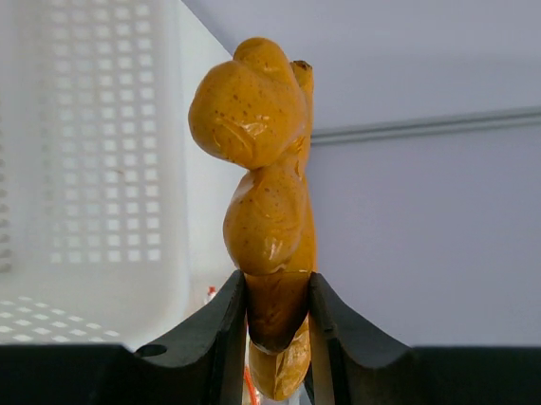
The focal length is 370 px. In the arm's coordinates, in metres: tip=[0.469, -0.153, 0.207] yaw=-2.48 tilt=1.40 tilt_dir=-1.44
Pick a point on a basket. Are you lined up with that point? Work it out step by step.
Basket: at (85, 141)
Where the gripper would land if lowered straight down: left of the picture
Gap right in the picture: about 0.034 m
Gap up in the picture: about 0.090 m
Picture right, in the arm's axes = (cos(yaw), sin(yaw)) = (cos(-2.48), sin(-2.48)) = (-0.789, -0.614)
Picture up, in the arm's axes = (-sin(yaw), cos(yaw)) = (0.614, -0.789)
Move = gap right * picture right + gap up * picture up = 0.034 * (-0.789, -0.614) + 0.090 * (0.614, -0.789) = (0.028, -0.092) m
Goal = tip + move = (0.469, -0.153) + (0.028, -0.092) = (0.497, -0.245) m
Distance to move = sqrt(0.028^2 + (-0.092)^2) = 0.096 m
Lined up (within 0.02 m)? 0.096 >= 0.02, so no
